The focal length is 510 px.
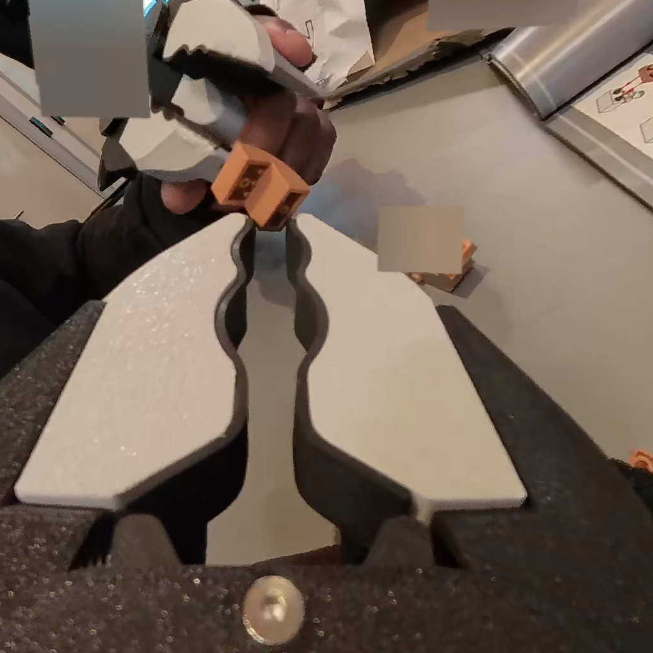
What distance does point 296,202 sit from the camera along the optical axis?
130 millimetres

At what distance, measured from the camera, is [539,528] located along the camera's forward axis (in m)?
0.07

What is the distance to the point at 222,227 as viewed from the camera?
0.372ft

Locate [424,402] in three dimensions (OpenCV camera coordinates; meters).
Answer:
(0.014, 0.010, 0.081)

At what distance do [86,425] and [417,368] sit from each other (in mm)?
51

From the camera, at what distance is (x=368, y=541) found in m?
0.08

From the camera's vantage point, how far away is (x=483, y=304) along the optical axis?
20.4 cm

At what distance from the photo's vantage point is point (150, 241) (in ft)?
1.16

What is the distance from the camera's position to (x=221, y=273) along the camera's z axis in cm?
10.0

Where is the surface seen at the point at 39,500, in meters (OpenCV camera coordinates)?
(-0.036, 0.021, 0.063)

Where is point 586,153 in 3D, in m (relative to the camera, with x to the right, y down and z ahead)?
(0.099, -0.069, 0.203)

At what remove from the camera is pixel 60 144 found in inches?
115.97

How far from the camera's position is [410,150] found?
306mm
